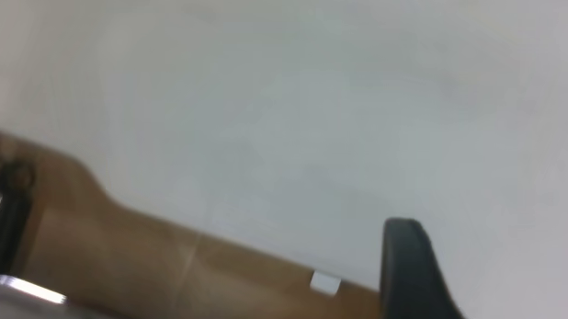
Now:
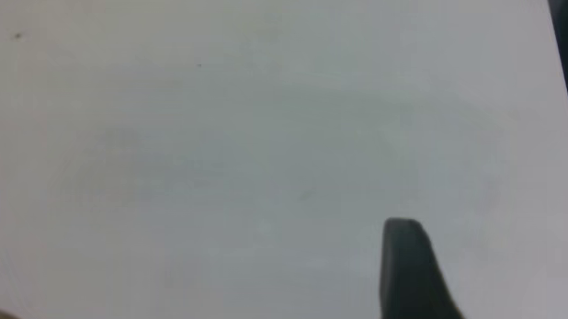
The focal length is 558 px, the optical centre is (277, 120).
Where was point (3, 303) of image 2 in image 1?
[76, 154]
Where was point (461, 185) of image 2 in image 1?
[519, 136]
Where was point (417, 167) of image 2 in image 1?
[480, 110]
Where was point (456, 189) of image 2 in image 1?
[513, 140]
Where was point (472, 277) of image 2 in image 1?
[503, 225]
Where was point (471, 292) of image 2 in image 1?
[497, 238]
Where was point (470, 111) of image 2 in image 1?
[551, 63]
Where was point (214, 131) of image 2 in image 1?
[288, 32]
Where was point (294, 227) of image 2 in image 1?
[346, 143]
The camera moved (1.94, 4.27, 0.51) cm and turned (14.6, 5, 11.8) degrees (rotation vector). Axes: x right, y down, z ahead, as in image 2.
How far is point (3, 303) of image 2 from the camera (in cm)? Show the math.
In image 1: (76, 154)
Lens distortion: small
Corrected for the turn = (76, 154) rotated by (-14.6, -5, -11.8) degrees = (33, 357)
Shift in y = 357 - 303 = 54 px
Pixels from centre = 357 - 120 = 237 px
Depth = (focal length * move down - pixels from centre * move ahead) / shift = (558 * 4.27 - 237 * 0.51) / 54 = (2382.66 - 120.87) / 54 = 2261.79 / 54 = 41.9 cm
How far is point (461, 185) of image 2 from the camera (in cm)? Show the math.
In image 1: (519, 136)
Lens distortion: small
Corrected for the turn = (519, 136) rotated by (-14.6, -5, -11.8) degrees = (482, 233)
Shift in y = 233 - 185 = 48 px
Pixels from centre = 233 - 120 = 113 px
Depth = (focal length * move down - pixels from centre * move ahead) / shift = (558 * 4.27 - 113 * 0.51) / 48 = (2382.66 - 57.63) / 48 = 2325.03 / 48 = 48.4 cm
